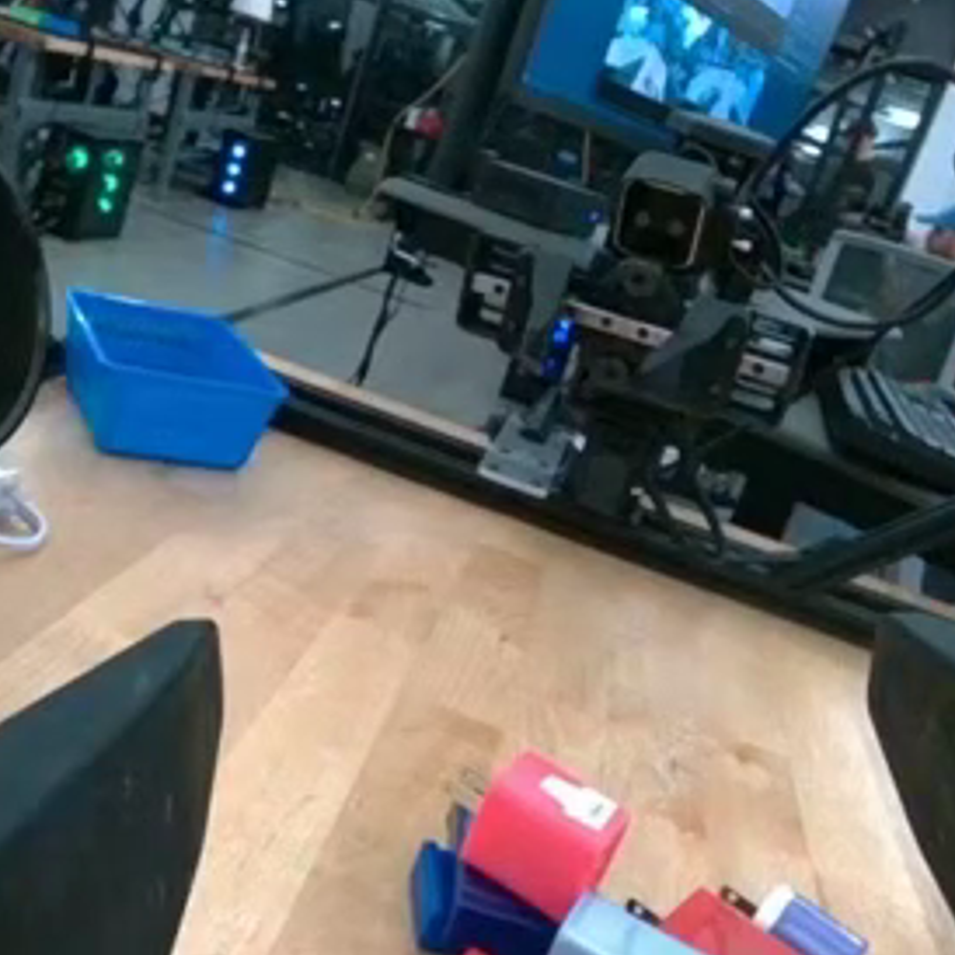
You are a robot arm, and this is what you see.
Quick check: width of the red cube @ <548, 827>?

4.0 cm

please estimate depth for the red cube @ <548, 827>

32.8 cm

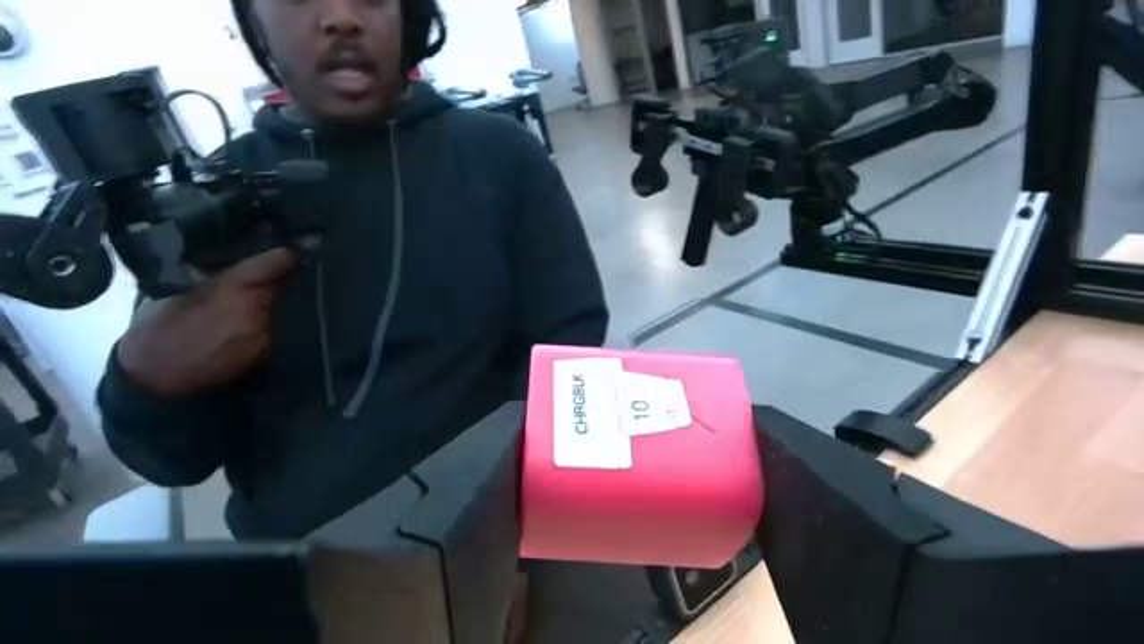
Quick check: width of the white label @ <590, 439>?

1.1 cm

please estimate depth for the white label @ <590, 439>

9.2 cm

